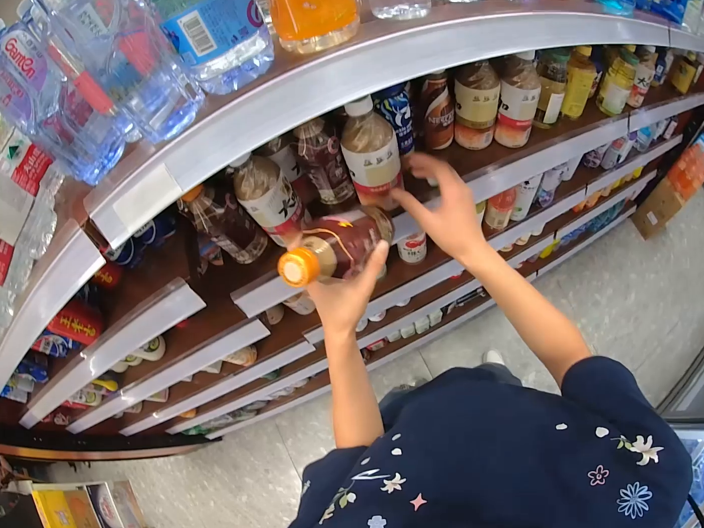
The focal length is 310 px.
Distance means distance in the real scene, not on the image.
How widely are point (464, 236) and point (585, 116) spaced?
0.472 m

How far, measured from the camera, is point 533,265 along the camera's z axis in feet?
4.201

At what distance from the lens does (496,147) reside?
0.463 m

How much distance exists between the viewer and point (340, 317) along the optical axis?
12.78 inches

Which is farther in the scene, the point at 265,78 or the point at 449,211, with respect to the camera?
the point at 449,211

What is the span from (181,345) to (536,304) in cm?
64.7

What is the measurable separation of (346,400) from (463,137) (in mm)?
427

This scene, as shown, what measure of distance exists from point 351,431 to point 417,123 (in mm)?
468

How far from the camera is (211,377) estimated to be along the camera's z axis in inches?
31.70

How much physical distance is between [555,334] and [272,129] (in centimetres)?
38.4

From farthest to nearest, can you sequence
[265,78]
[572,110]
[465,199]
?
[572,110] → [465,199] → [265,78]

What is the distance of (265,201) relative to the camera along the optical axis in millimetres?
353

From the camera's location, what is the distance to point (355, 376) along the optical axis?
35.2 centimetres

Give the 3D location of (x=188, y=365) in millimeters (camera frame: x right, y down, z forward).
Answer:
(-358, 214, 575)

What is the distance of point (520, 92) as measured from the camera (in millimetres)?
346

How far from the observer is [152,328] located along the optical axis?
363 mm

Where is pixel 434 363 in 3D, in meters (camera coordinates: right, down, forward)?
(0.414, 0.503, 1.457)

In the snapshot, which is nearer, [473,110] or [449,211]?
[449,211]

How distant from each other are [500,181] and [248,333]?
52.8 centimetres

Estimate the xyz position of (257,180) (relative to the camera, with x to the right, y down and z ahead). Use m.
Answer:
(-0.109, -0.097, 0.334)

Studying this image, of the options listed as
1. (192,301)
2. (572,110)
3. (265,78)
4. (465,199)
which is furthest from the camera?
(572,110)

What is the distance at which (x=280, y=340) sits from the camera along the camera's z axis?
848mm

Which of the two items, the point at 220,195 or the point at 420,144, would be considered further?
the point at 420,144
